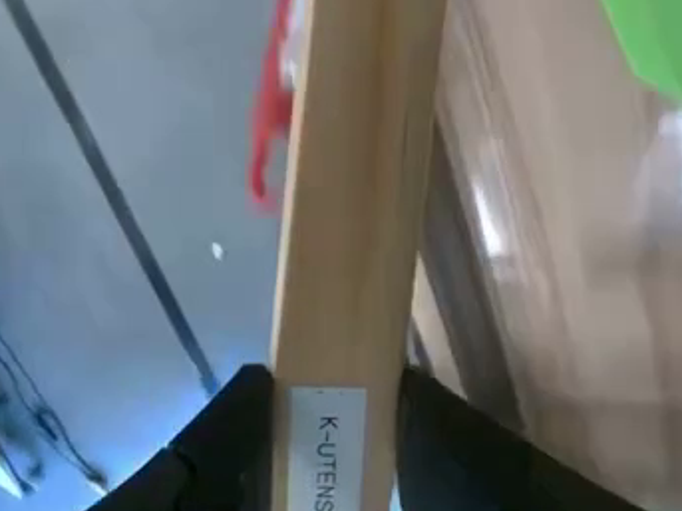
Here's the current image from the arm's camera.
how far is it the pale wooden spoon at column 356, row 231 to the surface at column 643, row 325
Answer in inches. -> 10.3
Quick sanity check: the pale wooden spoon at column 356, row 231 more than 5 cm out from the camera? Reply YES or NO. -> YES
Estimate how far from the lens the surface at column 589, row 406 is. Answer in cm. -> 35.2
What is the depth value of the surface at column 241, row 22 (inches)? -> 51.8
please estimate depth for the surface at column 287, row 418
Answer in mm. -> 96
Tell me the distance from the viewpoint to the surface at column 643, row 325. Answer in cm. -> 31.5
